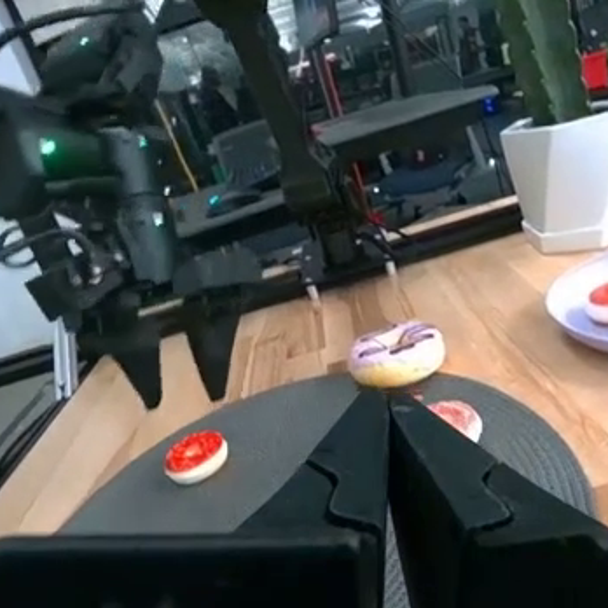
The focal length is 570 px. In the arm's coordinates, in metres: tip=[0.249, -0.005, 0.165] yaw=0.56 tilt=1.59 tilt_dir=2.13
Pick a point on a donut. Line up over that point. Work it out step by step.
Donut: at (399, 355)
Going straight down, the gripper lands: below the image
Gap right in the image ≈ -0.002 m
Gap up in the image ≈ 0.332 m
Image right, in the arm's axes = (cos(yaw), sin(yaw)) = (cos(0.56), sin(0.56)) = (0.847, 0.531)
Image up, in the arm's axes = (-sin(yaw), cos(yaw)) = (-0.531, 0.847)
Move = gap right · image right + gap up · image up = -0.002 · (0.847, 0.531) + 0.332 · (-0.531, 0.847) = (-0.178, 0.280) m
Target = tip + move = (0.249, -0.005) + (-0.178, 0.280) = (0.071, 0.275) m
Length of the move = √((-0.178)² + 0.280²) = 0.332 m
Lined up already (within 0.02 m)? 0.332 ≥ 0.02, so no
